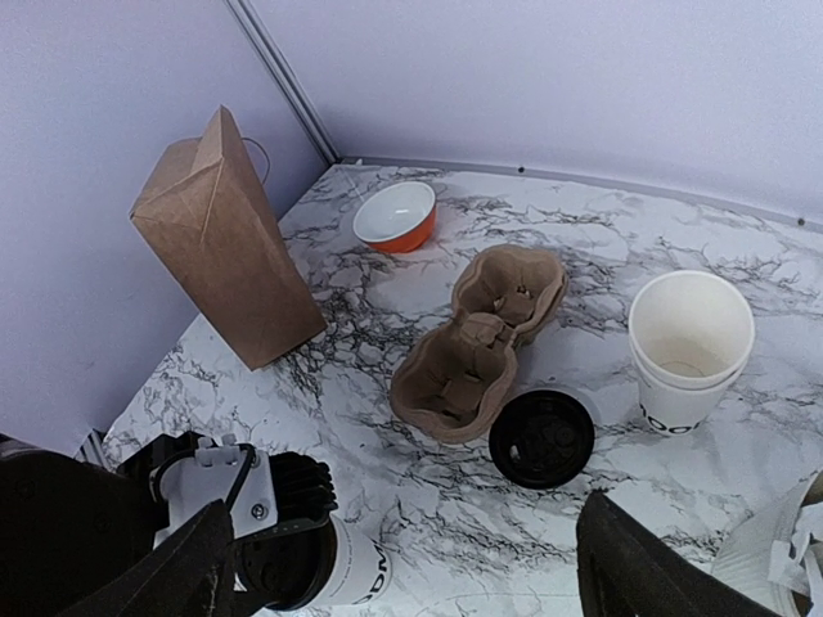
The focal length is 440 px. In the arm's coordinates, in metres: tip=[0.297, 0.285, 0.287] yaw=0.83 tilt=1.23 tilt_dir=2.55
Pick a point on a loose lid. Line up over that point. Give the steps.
Loose lid: pixel (542, 437)
Going straight down, the gripper lands at: (537, 595)
Gap right in the picture ≈ 0.022 m
Gap up in the picture ≈ 0.136 m
Picture right, in the arm's axes = (cos(yaw), sin(yaw)) = (cos(0.83), sin(0.83)) = (0.675, 0.738)
Picture up, in the arm's axes = (-sin(yaw), cos(yaw)) = (-0.738, 0.675)
Move = gap right × picture right + gap up × picture up = 0.022 × (0.675, 0.738) + 0.136 × (-0.738, 0.675) = (-0.086, 0.108) m
Goal = tip + move = (0.297, 0.285) + (-0.086, 0.108) = (0.211, 0.393) m
Distance to move = √((-0.086)² + 0.108²) = 0.138 m
Already lined up (within 0.02 m)? 0.138 ≥ 0.02, so no
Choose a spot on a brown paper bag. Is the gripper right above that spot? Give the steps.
Brown paper bag: pixel (225, 244)
Going straight down, the gripper lands at: (537, 595)
Gap right in the picture ≈ -0.242 m
Gap up in the picture ≈ 0.329 m
Picture right, in the arm's axes = (cos(yaw), sin(yaw)) = (cos(0.83), sin(0.83)) = (0.675, 0.738)
Picture up, in the arm's axes = (-sin(yaw), cos(yaw)) = (-0.738, 0.675)
Move = gap right × picture right + gap up × picture up = -0.242 × (0.675, 0.738) + 0.329 × (-0.738, 0.675) = (-0.406, 0.043) m
Goal = tip + move = (0.297, 0.285) + (-0.406, 0.043) = (-0.109, 0.328) m
Distance to move = √((-0.406)² + 0.043²) = 0.408 m
Lined up (within 0.02 m)? 0.408 ≥ 0.02, so no
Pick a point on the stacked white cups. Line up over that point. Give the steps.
Stacked white cups: pixel (688, 341)
Going straight down, the gripper lands at: (537, 595)
Gap right in the picture ≈ 0.155 m
Gap up in the picture ≈ 0.150 m
Picture right, in the arm's axes = (cos(yaw), sin(yaw)) = (cos(0.83), sin(0.83)) = (0.675, 0.738)
Picture up, in the arm's axes = (-sin(yaw), cos(yaw)) = (-0.738, 0.675)
Move = gap right × picture right + gap up × picture up = 0.155 × (0.675, 0.738) + 0.150 × (-0.738, 0.675) = (-0.006, 0.216) m
Goal = tip + move = (0.297, 0.285) + (-0.006, 0.216) = (0.291, 0.501) m
Distance to move = √((-0.006)² + 0.216²) = 0.216 m
Already lined up (within 0.02 m)? 0.216 ≥ 0.02, so no
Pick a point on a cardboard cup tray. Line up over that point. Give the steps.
Cardboard cup tray: pixel (476, 341)
Going straight down, the gripper lands at: (537, 595)
Gap right in the picture ≈ -0.016 m
Gap up in the picture ≈ 0.219 m
Picture right, in the arm's axes = (cos(yaw), sin(yaw)) = (cos(0.83), sin(0.83)) = (0.675, 0.738)
Picture up, in the arm's axes = (-sin(yaw), cos(yaw)) = (-0.738, 0.675)
Move = gap right × picture right + gap up × picture up = -0.016 × (0.675, 0.738) + 0.219 × (-0.738, 0.675) = (-0.172, 0.136) m
Goal = tip + move = (0.297, 0.285) + (-0.172, 0.136) = (0.125, 0.421) m
Distance to move = √((-0.172)² + 0.136²) = 0.219 m
Already lined up (within 0.02 m)? 0.219 ≥ 0.02, so no
